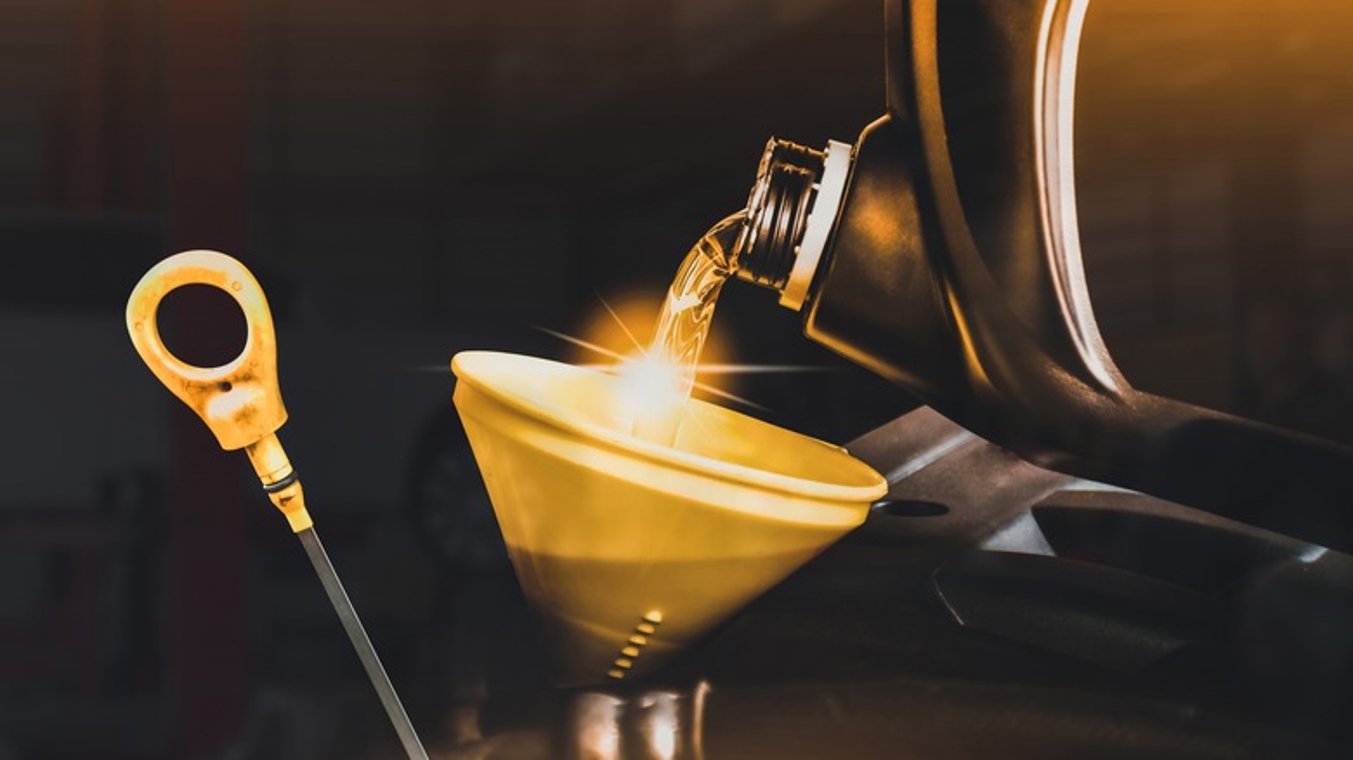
Operator: How far is the yellow funnel from where the picture was taken? I need it in millimeters. A rough figure will do. Number only.
Robot: 507
Operator: How far is the yellow dipstick handle @ [231, 382] from where the picture was taken? I need it in millimeters. A rough figure will do. Number only.
Robot: 511
Operator: How far is the funnel rim from where the picture was taken? I need it in millimeters. A rough figure will do. Number only.
Robot: 498
Operator: How far is the jug neck from where the picture was taken? I need it in millimeters. A rough figure will do. Number only.
Robot: 547
Operator: How far is point [1341, 632] from where the picture was taken? I need it in millimeters. A rough figure will do. Number only.
Robot: 555
Operator: How far is point [1055, 271] from where the picture was taken? I need it in millimeters. A rough figure will do. Number only.
Robot: 544
Operator: Could you estimate how far point [85, 118] is from the camera? I need it in millimeters. A rough figure will do. Number only.
Robot: 549
Operator: What's the distance between the yellow dipstick handle @ [231, 382] and the yellow funnel @ [642, 507]? I need it in millimeters. A rough figure will do. Number only.
Robot: 119
